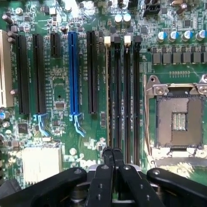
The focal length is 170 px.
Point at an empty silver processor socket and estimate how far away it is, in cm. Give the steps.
Position in the image: (178, 118)
Edges: (179, 147), (180, 97)
Size in the image = sqrt((180 - 179)^2 + (147 - 97)^2) = 50 px
Real size: about 5.5 cm
Distance from the camera = focal length * real size / size in the image = 170 * 5.5 / 50 = 18.7 cm
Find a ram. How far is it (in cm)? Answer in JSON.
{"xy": [110, 92], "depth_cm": 19.1}
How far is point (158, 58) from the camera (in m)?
0.18
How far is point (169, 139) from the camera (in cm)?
18.9
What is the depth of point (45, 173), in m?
0.20
